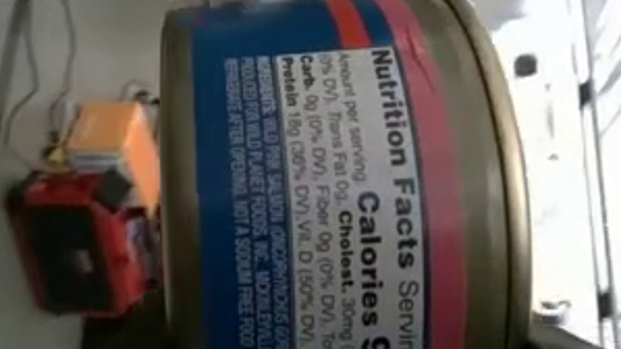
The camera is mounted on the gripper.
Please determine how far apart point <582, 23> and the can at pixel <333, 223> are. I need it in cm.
430.5 centimetres
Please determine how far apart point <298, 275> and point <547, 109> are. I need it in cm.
429.5 centimetres
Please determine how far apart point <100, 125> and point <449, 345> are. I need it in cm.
270.0 centimetres
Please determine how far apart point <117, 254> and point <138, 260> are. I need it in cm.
12.0 centimetres
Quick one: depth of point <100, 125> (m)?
2.636 metres
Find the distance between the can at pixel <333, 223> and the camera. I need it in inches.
3.2 inches
